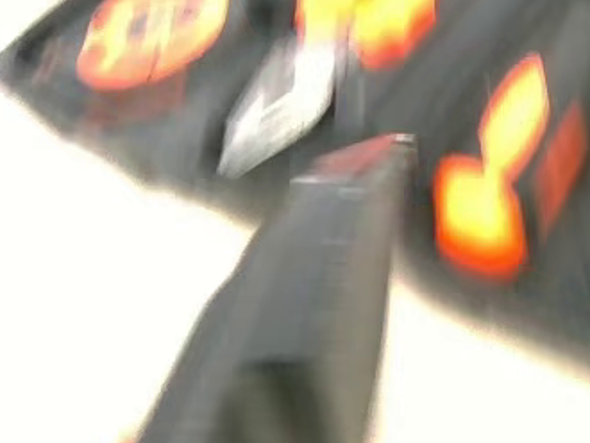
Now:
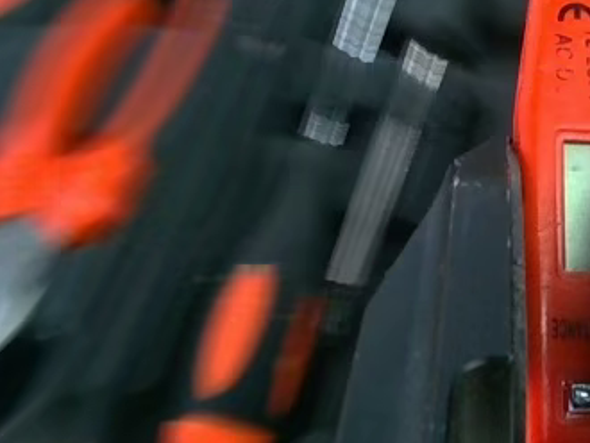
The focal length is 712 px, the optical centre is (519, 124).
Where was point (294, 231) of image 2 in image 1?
[573, 63]
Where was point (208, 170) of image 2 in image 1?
[500, 5]
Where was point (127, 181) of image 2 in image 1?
[427, 7]
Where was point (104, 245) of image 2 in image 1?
[401, 50]
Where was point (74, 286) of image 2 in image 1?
[371, 78]
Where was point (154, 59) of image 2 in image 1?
out of view
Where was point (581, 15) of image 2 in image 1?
moved
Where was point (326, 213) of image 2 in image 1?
out of view
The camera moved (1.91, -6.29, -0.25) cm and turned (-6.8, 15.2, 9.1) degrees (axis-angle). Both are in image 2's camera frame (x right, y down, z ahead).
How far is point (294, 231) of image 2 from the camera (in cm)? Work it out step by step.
Match in image 1: (573, 63)
Lens distortion: small
Without the rotation = (573, 63) rotated by (6.8, -15.2, -9.1) degrees = (364, -18)
Parallax in y = -18 - 231 = -249 px
Pixels from centre = -18 - 124 = -142 px
Depth = (focal length * move down - pixels from centre * move ahead) / parallax = (712 * (-6.29) - (-142) * (-0.25)) / (-249) = (-4478.48 - 35.5) / (-249) = -4513.98 / (-249) = 18.1 cm
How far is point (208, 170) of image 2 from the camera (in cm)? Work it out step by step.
Match in image 1: (500, 5)
Lens distortion: small
Without the rotation = (500, 5) rotated by (6.8, -15.2, -9.1) degrees = (275, -72)
Parallax in y = -72 - 170 = -242 px
Pixels from centre = -72 - 124 = -196 px
Depth = (focal length * move down - pixels from centre * move ahead) / parallax = (712 * (-6.29) - (-196) * (-0.25)) / (-242) = (-4478.48 - 49) / (-242) = -4527.48 / (-242) = 18.7 cm
